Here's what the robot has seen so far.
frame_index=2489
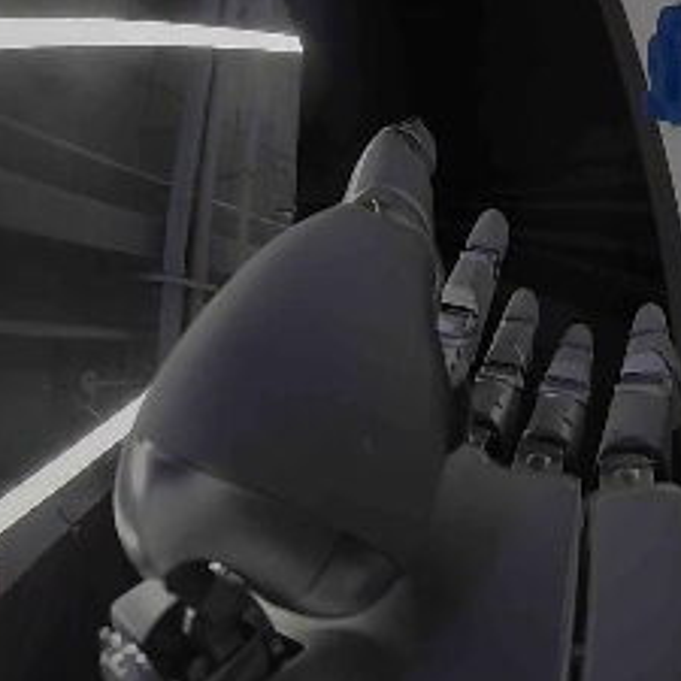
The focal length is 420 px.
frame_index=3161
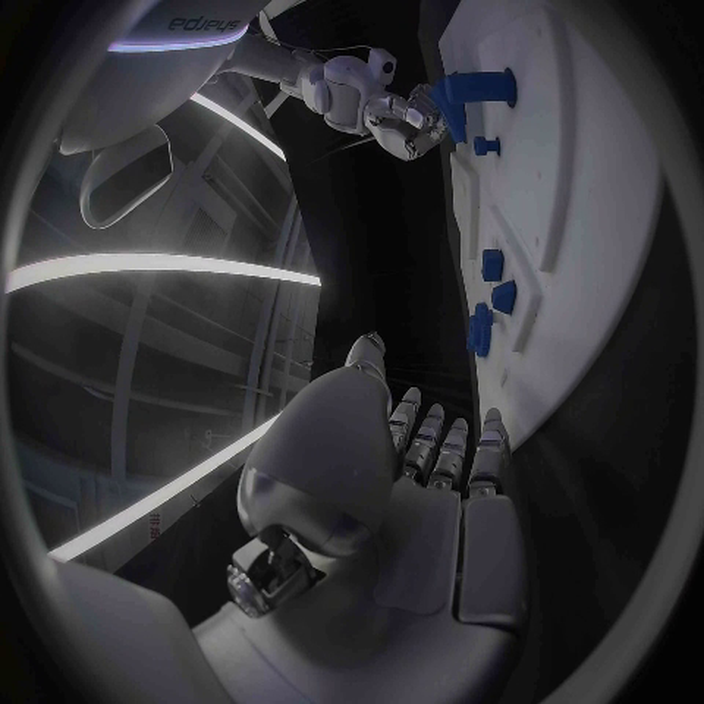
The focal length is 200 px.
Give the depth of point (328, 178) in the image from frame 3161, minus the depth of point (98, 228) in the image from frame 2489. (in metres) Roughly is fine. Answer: -0.8 m
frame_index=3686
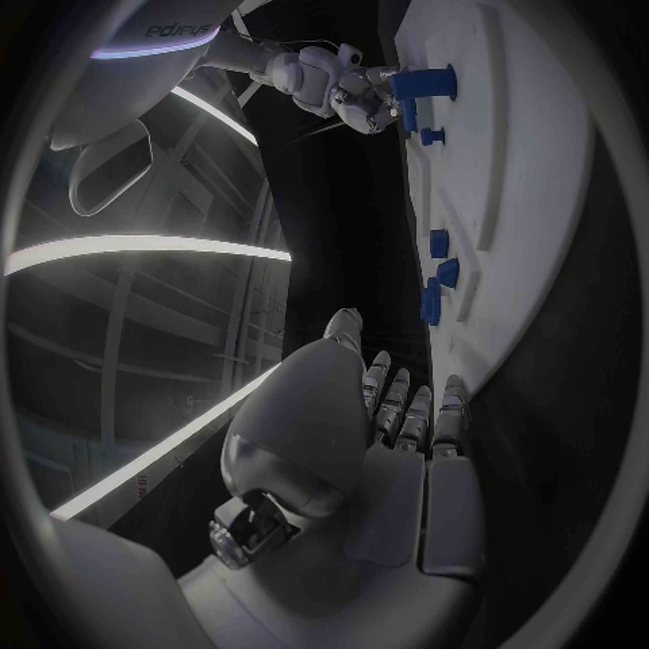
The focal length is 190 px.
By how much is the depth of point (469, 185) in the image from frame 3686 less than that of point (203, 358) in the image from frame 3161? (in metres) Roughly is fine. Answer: 1.7 m
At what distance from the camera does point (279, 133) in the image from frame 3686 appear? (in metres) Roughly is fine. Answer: 1.1 m
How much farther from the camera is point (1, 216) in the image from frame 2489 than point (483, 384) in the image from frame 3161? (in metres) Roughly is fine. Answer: 1.3 m
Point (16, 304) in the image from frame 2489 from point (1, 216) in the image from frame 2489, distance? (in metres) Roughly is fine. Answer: 0.5 m
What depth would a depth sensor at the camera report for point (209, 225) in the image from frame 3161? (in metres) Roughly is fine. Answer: 2.0 m
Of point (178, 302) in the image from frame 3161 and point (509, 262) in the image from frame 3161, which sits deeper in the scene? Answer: point (178, 302) in the image from frame 3161
